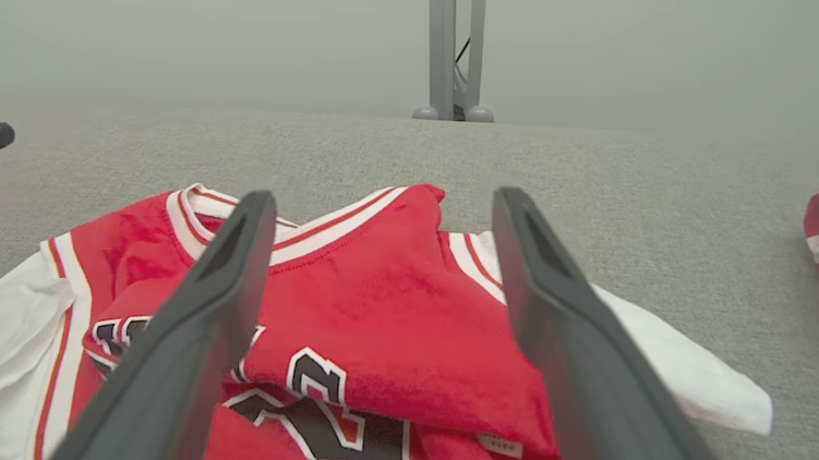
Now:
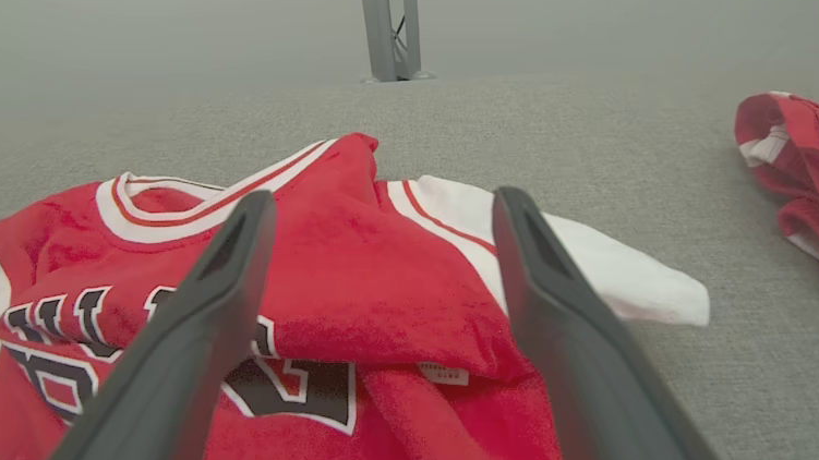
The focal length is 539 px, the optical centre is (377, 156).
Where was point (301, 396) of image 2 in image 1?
[358, 443]
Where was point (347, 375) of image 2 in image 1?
[401, 429]
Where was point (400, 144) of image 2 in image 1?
[462, 192]
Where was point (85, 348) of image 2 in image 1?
hidden
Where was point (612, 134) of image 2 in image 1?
[675, 207]
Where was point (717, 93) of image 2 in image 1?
[786, 174]
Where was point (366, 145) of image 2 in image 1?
[434, 197]
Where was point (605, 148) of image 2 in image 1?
[668, 222]
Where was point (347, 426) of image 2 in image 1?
out of view
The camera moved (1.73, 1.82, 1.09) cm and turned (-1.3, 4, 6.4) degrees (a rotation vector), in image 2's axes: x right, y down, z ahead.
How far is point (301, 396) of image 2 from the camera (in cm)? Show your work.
Same point in image 1: (358, 443)
Lens distortion: small
With the camera's turn undone = (358, 443) rotated by (1.3, -4, -6.4) degrees = (352, 431)
Parallax in x = 352 - 301 = 51 px
Pixels from centre = 352 - 377 = -25 px
Depth = (focal length · move right - pixels from centre · move ahead) / parallax = (539 · 1.73 - (-25) · 1.09) / 51 = (932.47 - (-27.25)) / 51 = 959.72 / 51 = 18.8 cm
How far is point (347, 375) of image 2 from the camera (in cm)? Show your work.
Same point in image 1: (401, 429)
Lens distortion: small
With the camera's turn undone = (401, 429) rotated by (1.3, -4, -6.4) degrees = (393, 411)
Parallax in x = 393 - 347 = 46 px
Pixels from centre = 393 - 377 = 16 px
Depth = (focal length · move right - pixels from centre · move ahead) / parallax = (539 · 1.73 - 16 · 1.09) / 46 = (932.47 - 17.44) / 46 = 915.03 / 46 = 19.9 cm
